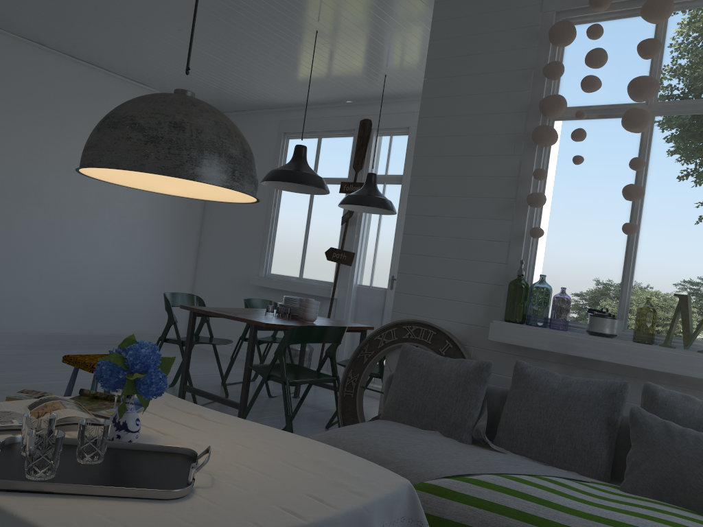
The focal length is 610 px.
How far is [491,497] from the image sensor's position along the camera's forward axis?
266 centimetres

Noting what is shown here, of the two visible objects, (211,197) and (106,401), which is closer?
(211,197)

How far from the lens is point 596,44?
394 centimetres

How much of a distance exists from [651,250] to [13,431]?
11.2 feet

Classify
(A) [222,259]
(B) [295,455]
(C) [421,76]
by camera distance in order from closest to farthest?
(B) [295,455] → (C) [421,76] → (A) [222,259]

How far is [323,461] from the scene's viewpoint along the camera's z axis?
6.98 feet

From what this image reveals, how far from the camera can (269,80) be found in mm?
7575

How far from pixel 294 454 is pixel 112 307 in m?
7.12

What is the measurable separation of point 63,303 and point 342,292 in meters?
3.66

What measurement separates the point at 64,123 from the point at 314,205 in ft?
11.0

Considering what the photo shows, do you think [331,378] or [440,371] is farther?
[331,378]

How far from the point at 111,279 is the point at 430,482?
22.4 feet

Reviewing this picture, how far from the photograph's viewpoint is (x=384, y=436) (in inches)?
129

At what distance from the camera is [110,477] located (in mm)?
1707

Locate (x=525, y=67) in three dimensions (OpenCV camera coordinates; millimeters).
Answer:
(1184, -1408, 4141)

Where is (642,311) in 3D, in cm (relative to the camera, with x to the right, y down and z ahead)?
(510, 64, 1065)

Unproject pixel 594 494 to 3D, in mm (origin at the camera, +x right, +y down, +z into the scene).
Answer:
(1113, 1006, 2784)

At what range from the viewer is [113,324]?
858 centimetres

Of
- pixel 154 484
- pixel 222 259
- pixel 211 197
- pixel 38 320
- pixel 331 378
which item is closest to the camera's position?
pixel 154 484

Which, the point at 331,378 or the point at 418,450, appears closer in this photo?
the point at 418,450

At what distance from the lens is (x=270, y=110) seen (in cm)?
890

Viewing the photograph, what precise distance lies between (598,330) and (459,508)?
152cm

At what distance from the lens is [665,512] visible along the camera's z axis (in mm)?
2593
